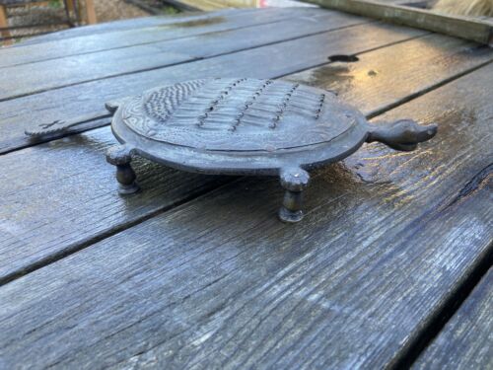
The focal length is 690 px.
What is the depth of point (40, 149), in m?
0.641
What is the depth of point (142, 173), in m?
0.593
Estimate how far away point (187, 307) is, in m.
0.464
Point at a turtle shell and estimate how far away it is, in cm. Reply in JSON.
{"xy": [240, 115], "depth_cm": 56.2}
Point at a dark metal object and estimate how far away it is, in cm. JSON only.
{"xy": [248, 131], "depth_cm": 54.7}
